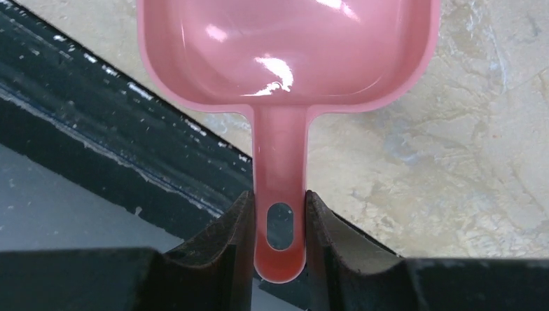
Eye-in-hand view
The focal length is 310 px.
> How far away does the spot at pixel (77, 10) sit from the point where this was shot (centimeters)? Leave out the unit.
19.5
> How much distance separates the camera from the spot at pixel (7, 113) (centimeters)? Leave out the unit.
22.8
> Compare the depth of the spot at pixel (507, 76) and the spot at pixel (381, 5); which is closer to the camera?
spot at pixel (381, 5)
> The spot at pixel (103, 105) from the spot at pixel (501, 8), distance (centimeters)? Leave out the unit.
27.1
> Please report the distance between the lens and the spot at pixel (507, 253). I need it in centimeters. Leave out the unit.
28.7
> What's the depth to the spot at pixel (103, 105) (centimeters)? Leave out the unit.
22.5
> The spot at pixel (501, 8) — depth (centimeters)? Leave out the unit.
17.8
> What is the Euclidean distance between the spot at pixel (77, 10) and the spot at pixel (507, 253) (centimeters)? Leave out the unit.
41.0
